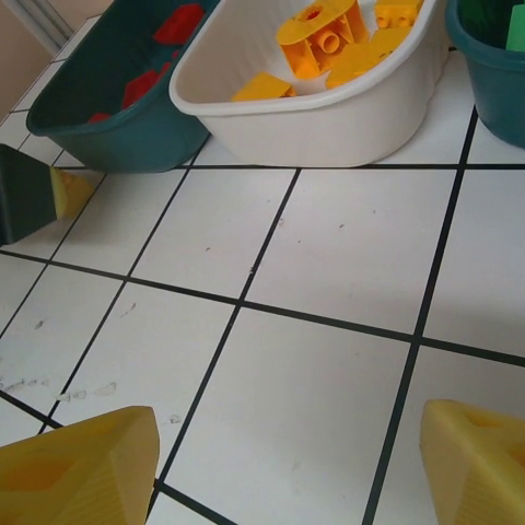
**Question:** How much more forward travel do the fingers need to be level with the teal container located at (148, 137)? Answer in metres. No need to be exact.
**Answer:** approx. 0.24 m

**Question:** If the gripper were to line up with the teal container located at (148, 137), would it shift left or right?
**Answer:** left

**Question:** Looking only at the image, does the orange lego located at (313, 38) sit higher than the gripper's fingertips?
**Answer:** yes

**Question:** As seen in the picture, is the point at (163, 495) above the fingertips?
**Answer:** no

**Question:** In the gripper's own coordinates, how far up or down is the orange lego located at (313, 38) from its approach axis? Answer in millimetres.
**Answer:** 81 mm up

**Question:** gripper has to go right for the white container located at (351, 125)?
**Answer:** yes

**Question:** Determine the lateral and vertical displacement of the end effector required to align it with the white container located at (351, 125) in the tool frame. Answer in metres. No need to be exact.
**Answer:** 0.04 m right and 0.04 m up

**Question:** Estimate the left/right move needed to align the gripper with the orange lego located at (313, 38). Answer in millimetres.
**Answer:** 22 mm right

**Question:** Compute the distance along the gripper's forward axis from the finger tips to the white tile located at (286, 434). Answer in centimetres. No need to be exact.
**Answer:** approx. 7 cm

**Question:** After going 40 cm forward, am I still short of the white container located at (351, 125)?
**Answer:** no

